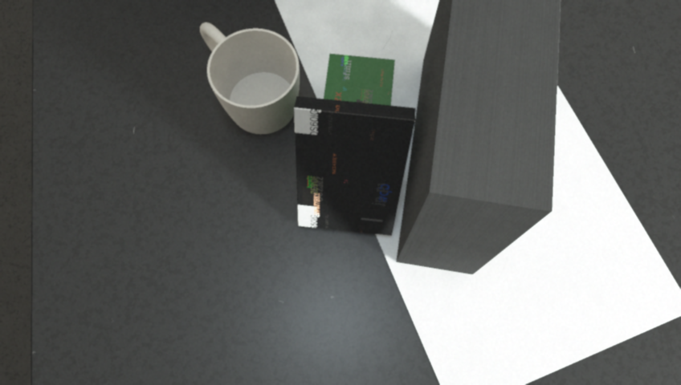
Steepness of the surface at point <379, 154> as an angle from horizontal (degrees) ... 70°
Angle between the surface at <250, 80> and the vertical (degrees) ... 89°
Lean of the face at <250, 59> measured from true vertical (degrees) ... 7°
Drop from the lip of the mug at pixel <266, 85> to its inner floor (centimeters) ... 5.8 centimeters
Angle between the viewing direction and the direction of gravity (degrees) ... 19°
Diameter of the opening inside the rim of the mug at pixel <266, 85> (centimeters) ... 7.3 centimeters
